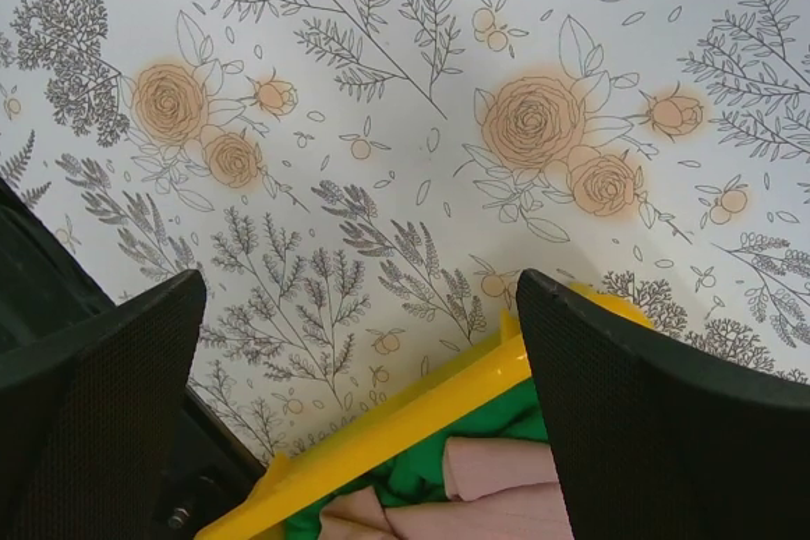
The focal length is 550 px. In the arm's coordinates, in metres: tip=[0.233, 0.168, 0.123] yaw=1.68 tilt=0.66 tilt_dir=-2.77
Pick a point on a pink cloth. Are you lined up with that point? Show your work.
Pink cloth: at (505, 480)
Going straight down, the gripper lands at: (411, 195)
Gap right in the picture ~ 0.047 m
Gap up in the picture ~ -0.109 m
Picture right, in the arm's axes = (cos(yaw), sin(yaw)) = (cos(1.68), sin(1.68)) = (-0.109, 0.994)
Picture up, in the arm's axes = (-sin(yaw), cos(yaw)) = (-0.994, -0.109)
Move = gap right * picture right + gap up * picture up = 0.047 * (-0.109, 0.994) + (-0.109) * (-0.994, -0.109) = (0.103, 0.059) m
Goal = tip + move = (0.233, 0.168) + (0.103, 0.059) = (0.336, 0.227) m
Length of the move = sqrt(0.103**2 + 0.059**2) = 0.119 m
Lined up (within 0.02 m)? 0.119 >= 0.02, so no
